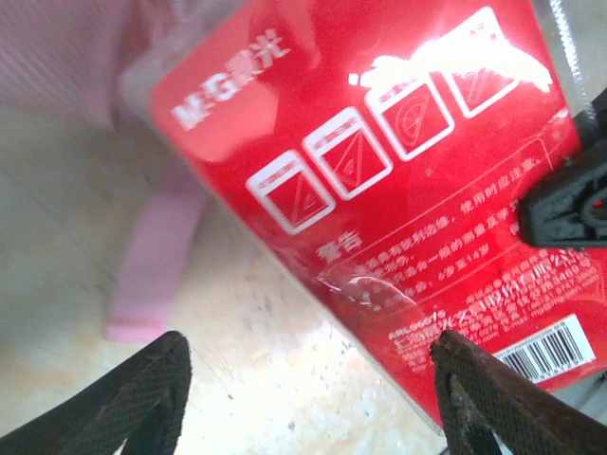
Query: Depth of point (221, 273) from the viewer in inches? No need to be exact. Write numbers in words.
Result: eight inches
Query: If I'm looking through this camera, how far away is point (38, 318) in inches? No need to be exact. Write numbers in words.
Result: six inches
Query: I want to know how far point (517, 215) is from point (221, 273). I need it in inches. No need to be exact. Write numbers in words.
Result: six inches
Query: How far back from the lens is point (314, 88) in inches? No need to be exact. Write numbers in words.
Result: four inches
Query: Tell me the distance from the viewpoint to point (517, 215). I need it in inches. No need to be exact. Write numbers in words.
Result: four inches
